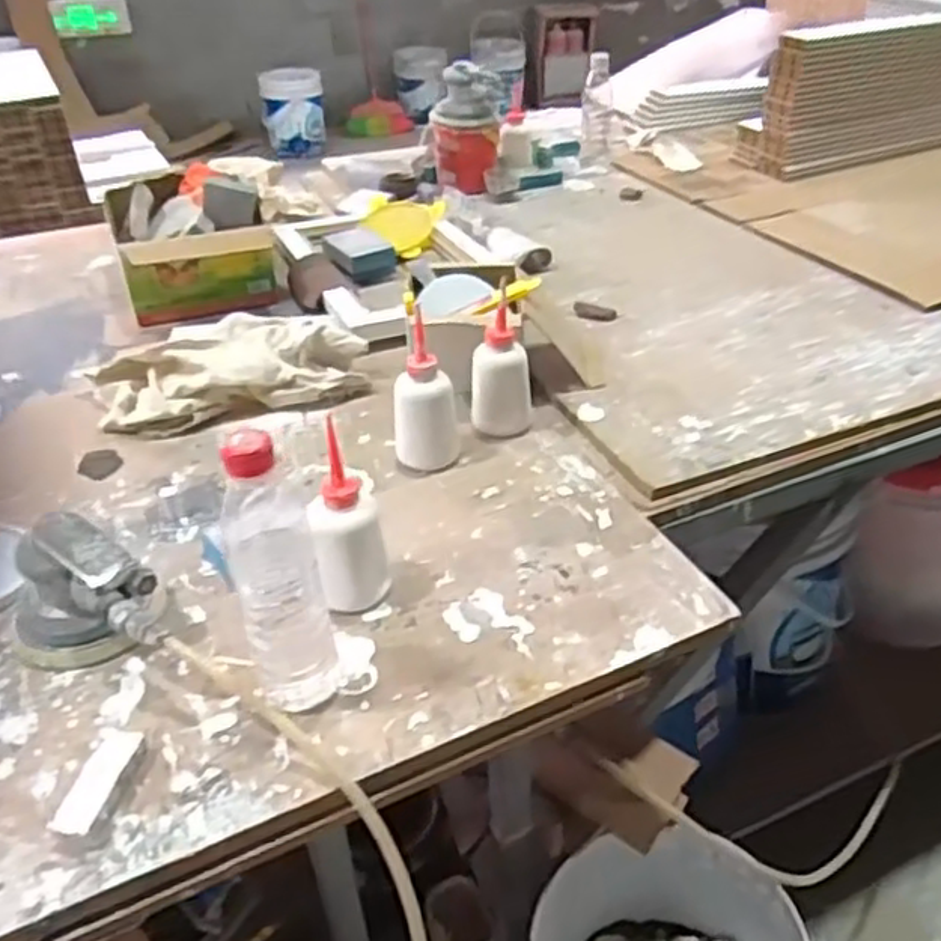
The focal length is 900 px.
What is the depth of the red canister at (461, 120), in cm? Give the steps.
Edges: (472, 62), (457, 191)
Real size ~ 22.7 cm
Size in pixels = sqrt((472 - 457)**2 + (191 - 62)**2) = 130 px
Depth = focal length * real size / size in pixels = 900 * 22.7 / 130 = 157.2 cm
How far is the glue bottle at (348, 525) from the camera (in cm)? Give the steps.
Edges: (326, 416), (365, 612)
Real size ~ 15.7 cm
Size in pixels = sqrt((365 - 326)**2 + (612 - 416)**2) = 200 px
Depth = focal length * real size / size in pixels = 900 * 15.7 / 200 = 70.7 cm
